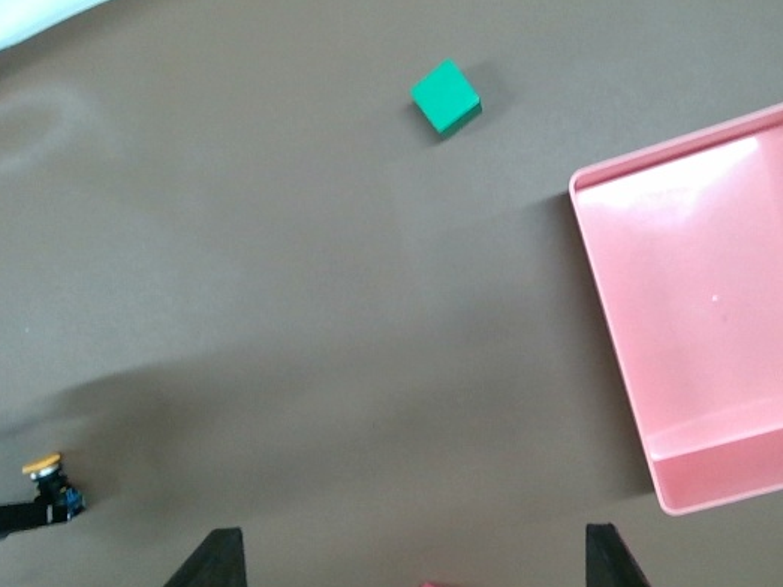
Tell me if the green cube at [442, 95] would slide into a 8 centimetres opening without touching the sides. yes
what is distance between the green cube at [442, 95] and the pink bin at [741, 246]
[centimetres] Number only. 33.2
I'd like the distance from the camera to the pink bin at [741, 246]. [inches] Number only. 22.8
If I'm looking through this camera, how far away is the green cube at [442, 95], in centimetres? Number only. 54.2
